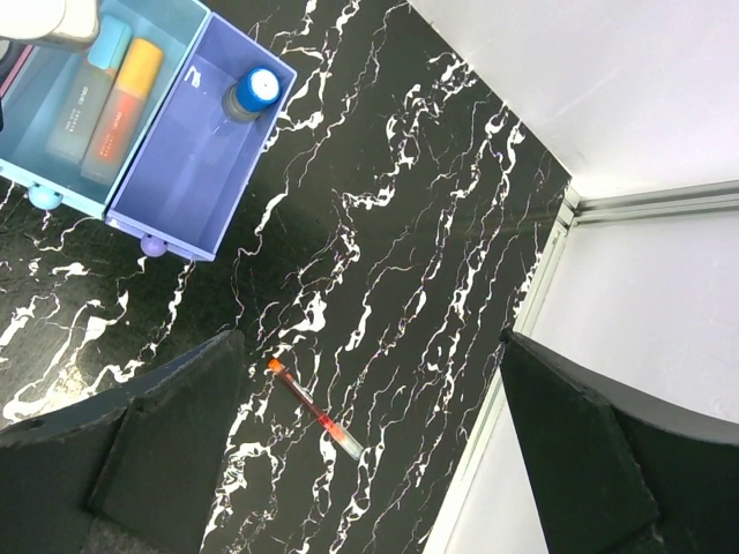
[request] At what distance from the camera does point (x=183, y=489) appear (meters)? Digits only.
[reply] 0.103
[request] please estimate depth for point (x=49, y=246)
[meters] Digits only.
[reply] 0.341
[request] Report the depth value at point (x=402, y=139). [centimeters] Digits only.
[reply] 49.9
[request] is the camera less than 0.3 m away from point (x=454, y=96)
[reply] no
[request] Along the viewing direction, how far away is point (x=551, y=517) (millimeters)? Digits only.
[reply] 107
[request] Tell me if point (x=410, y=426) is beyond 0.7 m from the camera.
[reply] no
